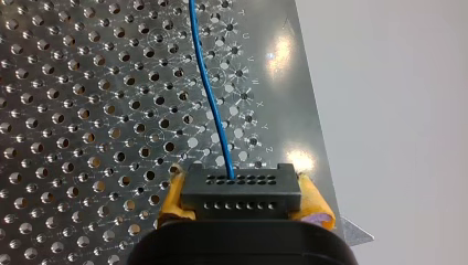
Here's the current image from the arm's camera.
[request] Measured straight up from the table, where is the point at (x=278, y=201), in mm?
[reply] Its height is 177 mm.
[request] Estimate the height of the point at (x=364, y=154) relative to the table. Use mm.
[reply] Its height is 0 mm.
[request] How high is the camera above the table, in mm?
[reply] It's 292 mm up.
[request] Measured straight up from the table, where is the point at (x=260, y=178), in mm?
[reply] It's 166 mm up.
